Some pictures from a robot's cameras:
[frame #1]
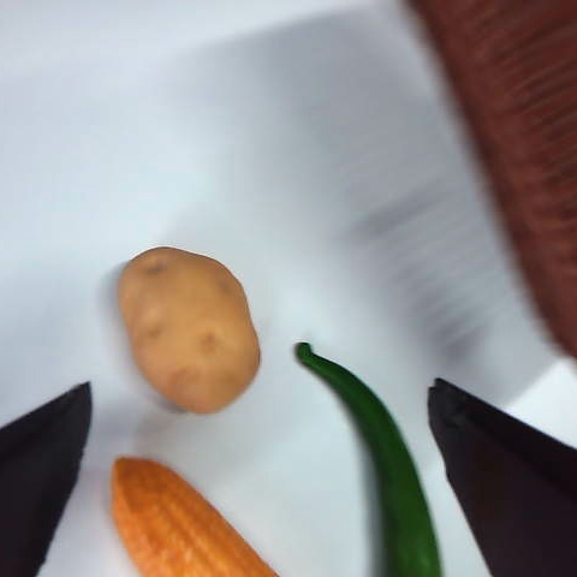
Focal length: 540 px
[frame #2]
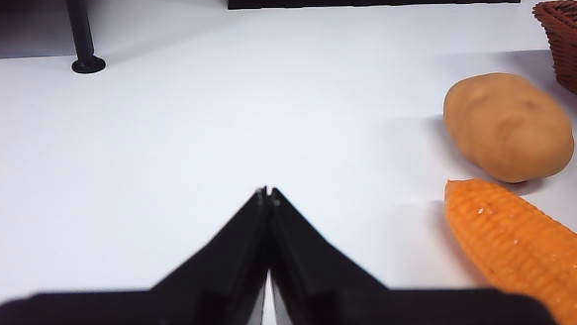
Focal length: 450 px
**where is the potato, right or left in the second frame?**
right

